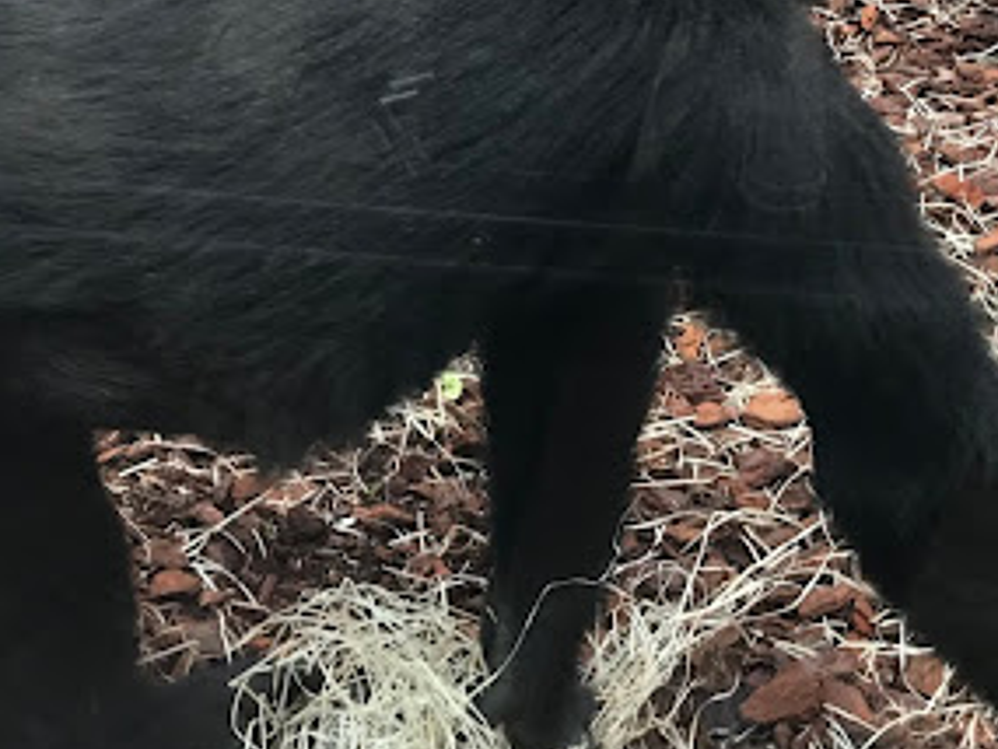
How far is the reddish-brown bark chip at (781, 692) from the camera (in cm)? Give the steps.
Opposite edges: (745, 722), (822, 674)
True size ≈ 12.6 cm
Size in pixels = √((822 − 745)² + (722 − 674)²) = 91 px
Focal length ≈ 2010 px
Distance = focal length × true size ÷ size in pixels = 2010 × 12.6 ÷ 91 = 278.3 cm
